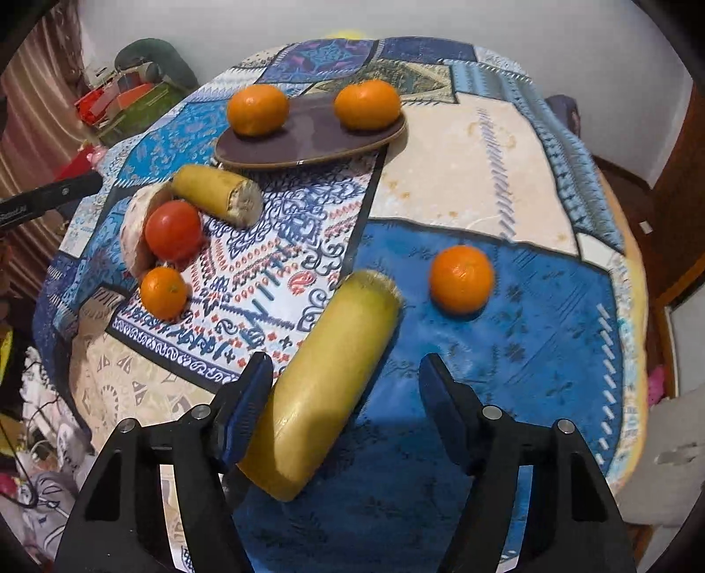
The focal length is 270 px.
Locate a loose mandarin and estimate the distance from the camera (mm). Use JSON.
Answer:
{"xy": [461, 279], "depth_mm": 128}

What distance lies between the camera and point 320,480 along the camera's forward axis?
10.5cm

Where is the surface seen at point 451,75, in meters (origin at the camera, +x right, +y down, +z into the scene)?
(0.174, -0.353, 0.314)

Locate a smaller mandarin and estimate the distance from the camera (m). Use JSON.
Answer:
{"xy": [164, 292], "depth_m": 0.143}

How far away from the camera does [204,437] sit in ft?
0.207

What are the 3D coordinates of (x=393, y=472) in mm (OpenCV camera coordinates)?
(23, 84, 105)

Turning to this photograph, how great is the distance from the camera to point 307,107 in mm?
272

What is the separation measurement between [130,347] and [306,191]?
0.570 feet

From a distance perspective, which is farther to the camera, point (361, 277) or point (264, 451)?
point (361, 277)

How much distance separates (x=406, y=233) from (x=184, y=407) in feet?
0.560

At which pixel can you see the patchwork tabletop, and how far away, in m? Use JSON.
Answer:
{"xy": [485, 146], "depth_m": 0.207}

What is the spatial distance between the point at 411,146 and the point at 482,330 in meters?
0.174

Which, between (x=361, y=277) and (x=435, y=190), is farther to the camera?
(x=435, y=190)

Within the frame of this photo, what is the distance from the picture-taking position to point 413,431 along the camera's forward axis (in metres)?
0.116

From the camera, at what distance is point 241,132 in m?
0.234

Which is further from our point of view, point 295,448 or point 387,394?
point 387,394

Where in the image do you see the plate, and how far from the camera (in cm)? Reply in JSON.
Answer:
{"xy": [309, 150], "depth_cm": 22.3}

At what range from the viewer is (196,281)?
0.169 meters

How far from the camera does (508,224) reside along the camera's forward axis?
16.5 centimetres

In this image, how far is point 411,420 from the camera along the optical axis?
0.392 feet

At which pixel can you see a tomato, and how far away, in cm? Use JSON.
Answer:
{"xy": [173, 229], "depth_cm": 16.1}

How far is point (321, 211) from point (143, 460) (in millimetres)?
174
